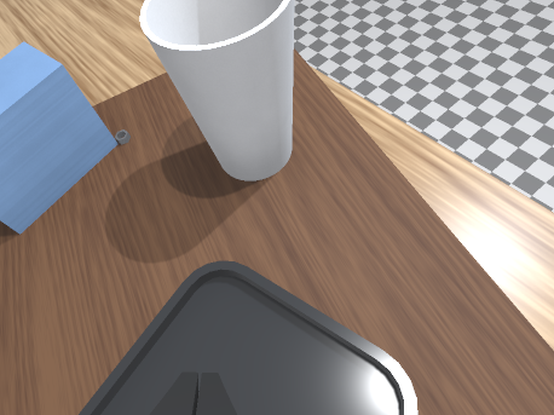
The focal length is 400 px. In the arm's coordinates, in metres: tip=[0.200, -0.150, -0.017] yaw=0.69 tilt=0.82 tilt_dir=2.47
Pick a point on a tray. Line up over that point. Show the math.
Tray: at (277, 382)
Going straight down, the gripper lands at: (245, 406)
Offset right in the image ≈ 0.015 m
Offset up in the image ≈ 0.011 m
Image right, in the arm's axes = (cos(yaw), sin(yaw)) = (cos(0.69), sin(0.69)) = (0.771, 0.637)
Image up, in the arm's axes = (-sin(yaw), cos(yaw)) = (-0.637, 0.771)
Move = offset right × image right + offset up × image up = 0.015 × (0.771, 0.637) + 0.011 × (-0.637, 0.771) = (0.005, 0.018) m
Target = tip + move = (0.200, -0.150) + (0.005, 0.018) = (0.205, -0.132) m
Length of the move = √(0.005² + 0.018²) = 0.019 m
Lined up already (within 0.02 m)? 0.019 < 0.02, so yes
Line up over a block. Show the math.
Block: at (13, 137)
Going straight down, the gripper lands at: (245, 406)
Offset right in the image ≈ -0.135 m
Offset up in the image ≈ 0.145 m
Image right, in the arm's axes = (cos(yaw), sin(yaw)) = (cos(0.69), sin(0.69)) = (0.771, 0.637)
Image up, in the arm's axes = (-sin(yaw), cos(yaw)) = (-0.637, 0.771)
Move = offset right × image right + offset up × image up = -0.135 × (0.771, 0.637) + 0.145 × (-0.637, 0.771) = (-0.196, 0.026) m
Target = tip + move = (0.200, -0.150) + (-0.196, 0.026) = (0.004, -0.124) m
Length of the move = √((-0.196)² + 0.026²) = 0.198 m
Lined up already (within 0.02 m)? 0.198 ≥ 0.02, so no
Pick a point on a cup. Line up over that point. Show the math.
Cup: at (237, 69)
Going straight down, the gripper lands at: (245, 406)
Offset right in the image ≈ 0.013 m (measured parallel to the ground, though from here the point appears left of the landing spot)
Offset up in the image ≈ 0.127 m
Image right, in the arm's axes = (cos(yaw), sin(yaw)) = (cos(0.69), sin(0.69)) = (0.771, 0.637)
Image up, in the arm's axes = (-sin(yaw), cos(yaw)) = (-0.637, 0.771)
Move = offset right × image right + offset up × image up = 0.013 × (0.771, 0.637) + 0.127 × (-0.637, 0.771) = (-0.071, 0.106) m
Target = tip + move = (0.200, -0.150) + (-0.071, 0.106) = (0.129, -0.044) m
Length of the move = √((-0.071)² + 0.106²) = 0.128 m
Lined up already (within 0.02 m)? 0.128 ≥ 0.02, so no
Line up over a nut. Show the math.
Nut: at (123, 134)
Going straight down, the gripper lands at: (245, 406)
Offset right in the image ≈ -0.097 m
Offset up in the image ≈ 0.190 m
Image right, in the arm's axes = (cos(yaw), sin(yaw)) = (cos(0.69), sin(0.69)) = (0.771, 0.637)
Image up, in the arm's axes = (-sin(yaw), cos(yaw)) = (-0.637, 0.771)
Move = offset right × image right + offset up × image up = -0.097 × (0.771, 0.637) + 0.190 × (-0.637, 0.771) = (-0.196, 0.085) m
Target = tip + move = (0.200, -0.150) + (-0.196, 0.085) = (0.004, -0.065) m
Length of the move = √((-0.196)² + 0.085²) = 0.214 m
Lined up already (within 0.02 m)? 0.214 ≥ 0.02, so no
